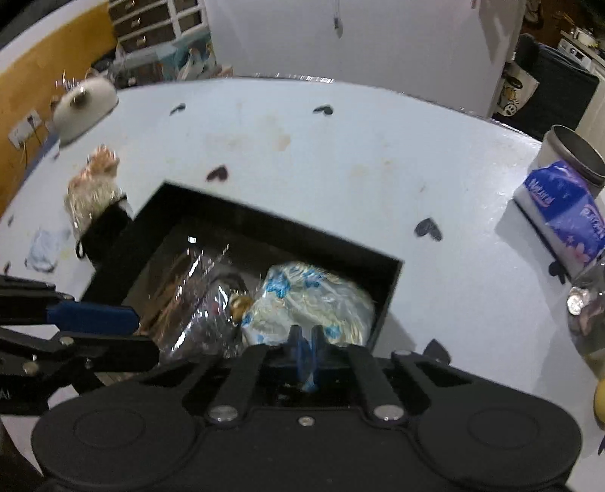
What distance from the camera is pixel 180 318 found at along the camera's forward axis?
0.20m

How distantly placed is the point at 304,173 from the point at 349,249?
0.498 ft

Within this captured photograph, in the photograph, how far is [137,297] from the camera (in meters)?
0.21

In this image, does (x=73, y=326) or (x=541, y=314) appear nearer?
(x=73, y=326)

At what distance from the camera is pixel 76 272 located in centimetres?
25.5

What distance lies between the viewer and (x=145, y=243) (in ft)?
0.69

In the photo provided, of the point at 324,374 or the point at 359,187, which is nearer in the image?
the point at 324,374

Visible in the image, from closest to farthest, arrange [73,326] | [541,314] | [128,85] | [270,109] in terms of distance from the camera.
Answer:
[73,326] < [541,314] < [270,109] < [128,85]

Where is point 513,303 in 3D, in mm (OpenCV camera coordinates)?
(185, 37, 204)

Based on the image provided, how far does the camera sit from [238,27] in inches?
31.77

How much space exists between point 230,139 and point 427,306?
0.996 feet

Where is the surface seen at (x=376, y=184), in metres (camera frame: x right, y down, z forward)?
(0.069, -0.080, 0.276)

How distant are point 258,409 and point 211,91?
516 mm

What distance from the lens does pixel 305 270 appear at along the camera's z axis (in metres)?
0.18

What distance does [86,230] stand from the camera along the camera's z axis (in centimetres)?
22.9

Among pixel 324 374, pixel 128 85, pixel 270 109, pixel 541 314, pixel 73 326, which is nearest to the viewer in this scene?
pixel 324 374

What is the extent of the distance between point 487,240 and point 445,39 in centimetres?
84.9

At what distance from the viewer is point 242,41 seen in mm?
863

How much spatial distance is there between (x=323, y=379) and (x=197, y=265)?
6.75 inches

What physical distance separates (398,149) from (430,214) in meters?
0.10

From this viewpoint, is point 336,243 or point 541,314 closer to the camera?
point 336,243

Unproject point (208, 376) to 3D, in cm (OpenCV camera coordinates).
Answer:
(-3.0, 3.3, 7.5)

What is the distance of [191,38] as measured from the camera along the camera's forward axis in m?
0.76
